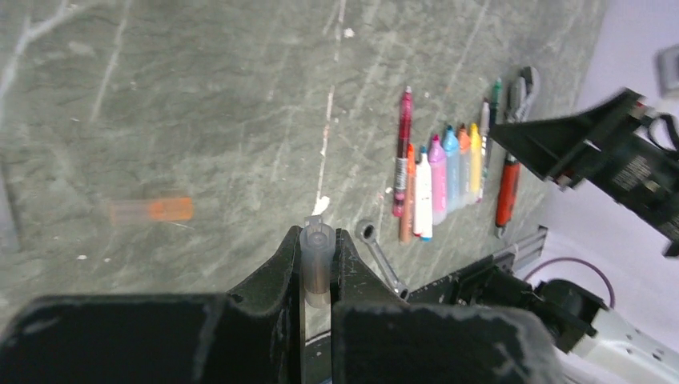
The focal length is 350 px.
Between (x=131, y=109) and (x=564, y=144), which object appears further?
(x=564, y=144)

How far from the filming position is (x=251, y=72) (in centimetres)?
20.1

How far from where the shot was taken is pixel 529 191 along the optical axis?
0.597 metres

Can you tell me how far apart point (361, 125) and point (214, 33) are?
128 mm

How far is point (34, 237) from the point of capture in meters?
0.156

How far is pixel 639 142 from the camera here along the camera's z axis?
295 millimetres

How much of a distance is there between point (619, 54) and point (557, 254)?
405 millimetres

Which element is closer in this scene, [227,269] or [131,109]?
[131,109]

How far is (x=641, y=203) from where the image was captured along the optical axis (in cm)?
30.1

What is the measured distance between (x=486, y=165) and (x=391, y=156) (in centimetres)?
19.8

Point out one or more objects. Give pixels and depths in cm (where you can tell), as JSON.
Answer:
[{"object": "clear cap", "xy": [318, 268]}, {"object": "orange cap", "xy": [153, 210], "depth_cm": 18.7}]

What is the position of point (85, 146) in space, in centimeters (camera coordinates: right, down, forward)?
(-11.7, -2.2, 15.8)

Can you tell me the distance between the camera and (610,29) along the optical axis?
2.084 feet

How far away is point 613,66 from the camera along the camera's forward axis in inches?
25.05

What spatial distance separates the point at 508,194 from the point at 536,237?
10.81 inches

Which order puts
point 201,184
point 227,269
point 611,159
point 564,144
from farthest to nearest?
point 564,144 > point 611,159 > point 227,269 > point 201,184

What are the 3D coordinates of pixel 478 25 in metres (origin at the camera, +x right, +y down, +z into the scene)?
(0.140, -0.169, 0.342)

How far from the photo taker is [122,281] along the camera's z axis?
187 millimetres
